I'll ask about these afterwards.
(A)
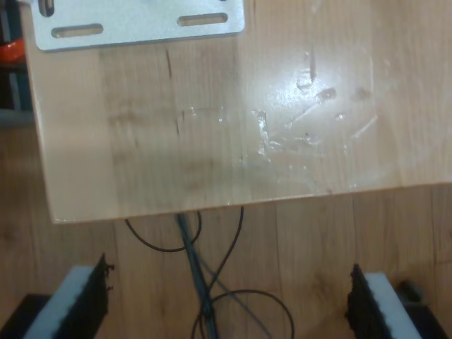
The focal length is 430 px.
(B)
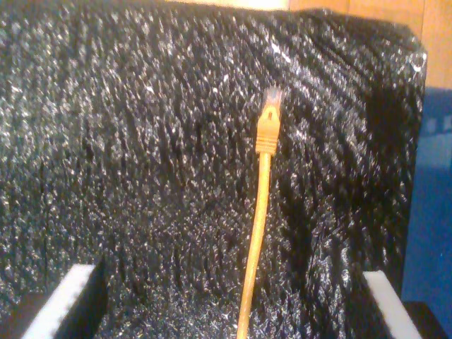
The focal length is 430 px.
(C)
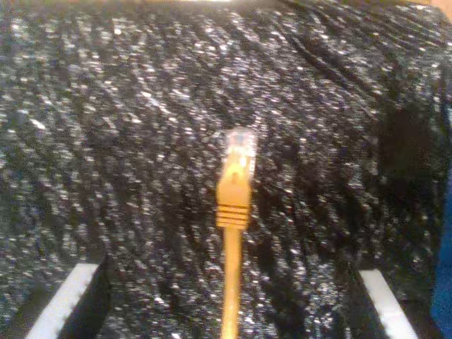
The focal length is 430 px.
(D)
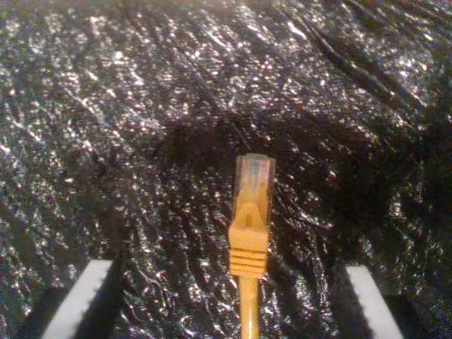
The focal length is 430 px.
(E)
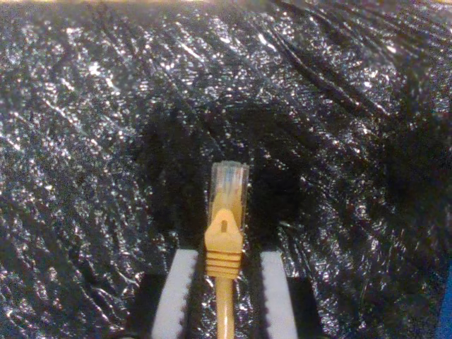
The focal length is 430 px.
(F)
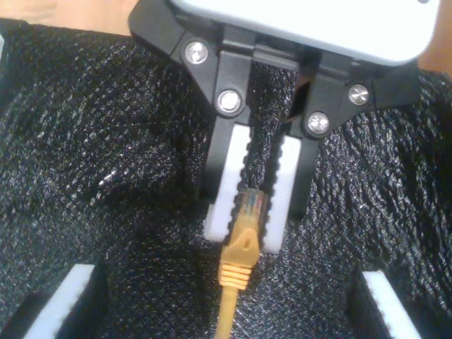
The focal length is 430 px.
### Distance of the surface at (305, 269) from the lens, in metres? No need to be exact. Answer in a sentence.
Relative to the camera, the surface at (305, 269) sits at a depth of 0.44 m.

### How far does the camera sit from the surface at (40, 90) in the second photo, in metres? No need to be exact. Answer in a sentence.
Measured from the camera, the surface at (40, 90) in the second photo is 0.24 m away.

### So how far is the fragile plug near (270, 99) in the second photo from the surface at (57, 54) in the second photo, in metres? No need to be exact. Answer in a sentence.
The distance separating the fragile plug near (270, 99) in the second photo and the surface at (57, 54) in the second photo is roughly 0.12 m.

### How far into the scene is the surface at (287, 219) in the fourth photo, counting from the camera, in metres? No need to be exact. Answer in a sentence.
The depth of the surface at (287, 219) in the fourth photo is 0.14 m.

